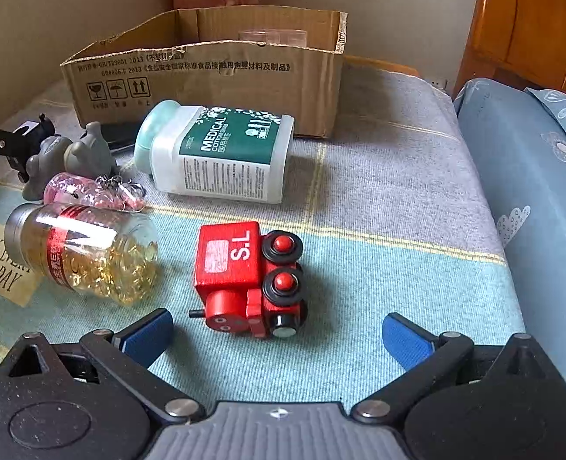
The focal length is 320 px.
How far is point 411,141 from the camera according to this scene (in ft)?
0.894

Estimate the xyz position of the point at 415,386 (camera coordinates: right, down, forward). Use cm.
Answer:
(3.0, 3.5, 6.3)

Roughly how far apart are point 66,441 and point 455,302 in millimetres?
184

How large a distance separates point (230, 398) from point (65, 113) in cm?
37.0

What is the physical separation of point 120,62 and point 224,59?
9.3 centimetres

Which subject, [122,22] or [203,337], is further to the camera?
[122,22]

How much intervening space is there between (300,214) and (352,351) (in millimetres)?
92

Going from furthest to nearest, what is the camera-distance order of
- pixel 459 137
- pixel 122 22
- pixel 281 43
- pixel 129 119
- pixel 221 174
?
pixel 122 22 → pixel 281 43 → pixel 459 137 → pixel 129 119 → pixel 221 174

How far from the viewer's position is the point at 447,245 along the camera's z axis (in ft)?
0.625

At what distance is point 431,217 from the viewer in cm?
20.7

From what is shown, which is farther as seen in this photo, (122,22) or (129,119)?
(122,22)

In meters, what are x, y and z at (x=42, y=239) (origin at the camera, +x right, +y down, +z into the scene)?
(-0.122, 0.004, 0.132)

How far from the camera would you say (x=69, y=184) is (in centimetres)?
17.9

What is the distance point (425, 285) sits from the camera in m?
0.170

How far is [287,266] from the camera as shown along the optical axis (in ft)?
0.467

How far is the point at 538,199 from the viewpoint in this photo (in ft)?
1.471

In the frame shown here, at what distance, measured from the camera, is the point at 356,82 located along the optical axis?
358 millimetres

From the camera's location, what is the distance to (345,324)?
154 millimetres

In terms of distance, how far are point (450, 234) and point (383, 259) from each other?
5.8cm

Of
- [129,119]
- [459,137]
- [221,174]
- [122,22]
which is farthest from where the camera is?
[122,22]

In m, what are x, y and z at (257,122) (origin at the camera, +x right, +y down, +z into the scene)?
(-0.016, -0.069, 0.199)

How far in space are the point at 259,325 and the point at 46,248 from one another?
0.370 feet

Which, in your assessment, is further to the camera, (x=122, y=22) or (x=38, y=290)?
(x=122, y=22)
